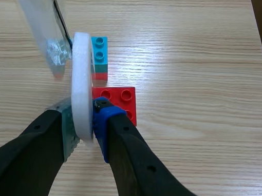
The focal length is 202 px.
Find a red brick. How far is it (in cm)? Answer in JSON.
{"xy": [116, 96], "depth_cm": 16.2}
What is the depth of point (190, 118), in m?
0.228
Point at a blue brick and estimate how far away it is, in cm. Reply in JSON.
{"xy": [99, 53], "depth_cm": 20.3}
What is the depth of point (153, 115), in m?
0.229
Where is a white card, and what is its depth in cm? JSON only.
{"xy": [81, 75], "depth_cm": 9.5}
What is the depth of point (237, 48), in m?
0.257
